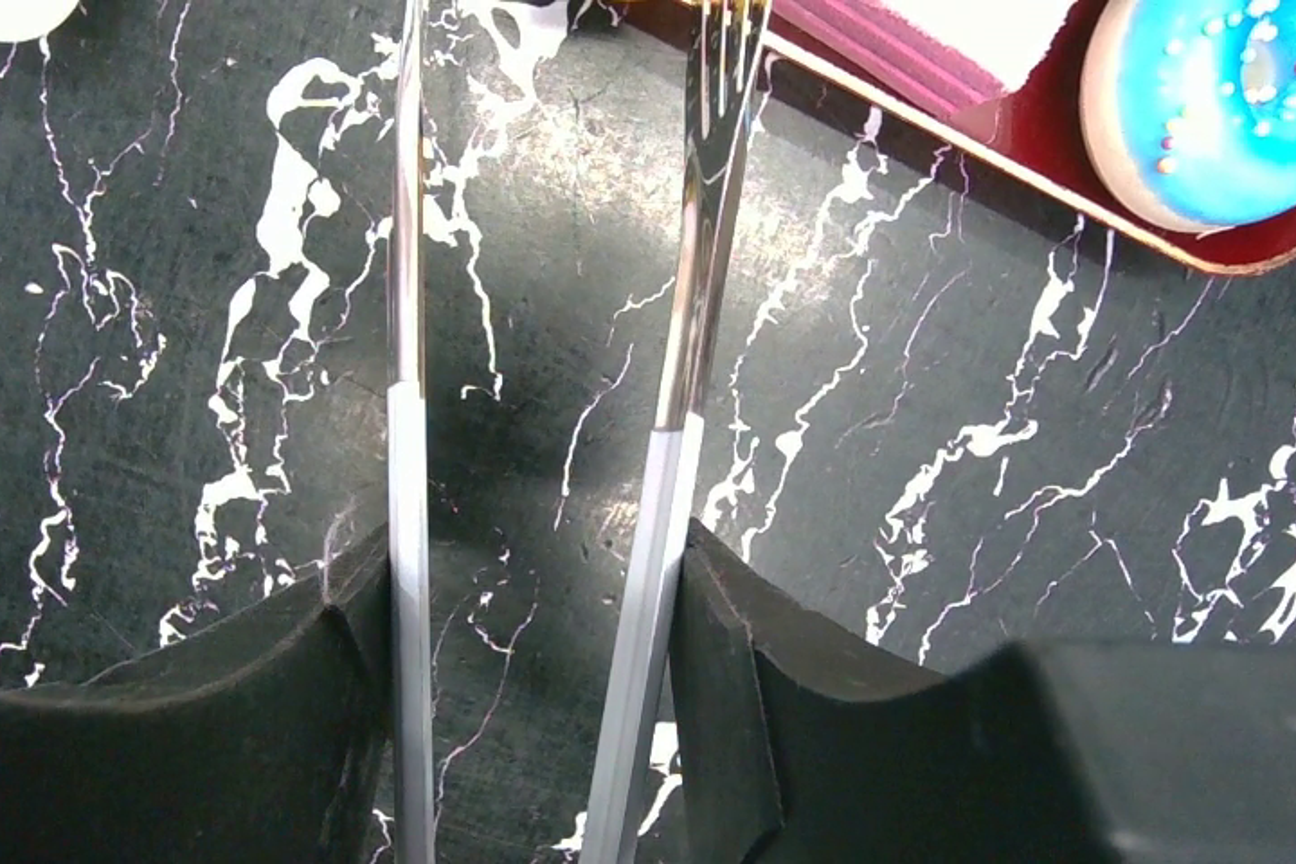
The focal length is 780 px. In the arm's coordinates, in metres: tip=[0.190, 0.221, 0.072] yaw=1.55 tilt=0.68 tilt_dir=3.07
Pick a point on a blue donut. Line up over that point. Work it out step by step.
Blue donut: pixel (1214, 72)
Going straight down, the gripper lands at: (540, 461)
Error right in the image ≈ 0.145 m
Error up in the image ≈ 0.091 m
Image right, in the arm's axes = (cos(yaw), sin(yaw)) = (cos(1.55), sin(1.55)) = (0.021, 1.000)
Image up, in the arm's axes = (-sin(yaw), cos(yaw)) = (-1.000, 0.021)
Move = error right · image right + error up · image up = 0.145 · (0.021, 1.000) + 0.091 · (-1.000, 0.021) = (-0.088, 0.147) m
Goal = tip + move = (0.190, 0.221) + (-0.088, 0.147) = (0.102, 0.368) m
Length of the move = √((-0.088)² + 0.147²) = 0.171 m
Lined up already (within 0.02 m)? 0.171 ≥ 0.02, so no
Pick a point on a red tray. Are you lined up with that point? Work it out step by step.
Red tray: pixel (1017, 134)
Going straight down, the gripper lands at: (540, 461)
Error right in the image ≈ 0.118 m
Error up in the image ≈ 0.082 m
Image right, in the arm's axes = (cos(yaw), sin(yaw)) = (cos(1.55), sin(1.55)) = (0.021, 1.000)
Image up, in the arm's axes = (-sin(yaw), cos(yaw)) = (-1.000, 0.021)
Move = error right · image right + error up · image up = 0.118 · (0.021, 1.000) + 0.082 · (-1.000, 0.021) = (-0.080, 0.120) m
Goal = tip + move = (0.190, 0.221) + (-0.080, 0.120) = (0.110, 0.341) m
Length of the move = √((-0.080)² + 0.120²) = 0.144 m
Lined up (within 0.02 m)? 0.144 ≥ 0.02, so no
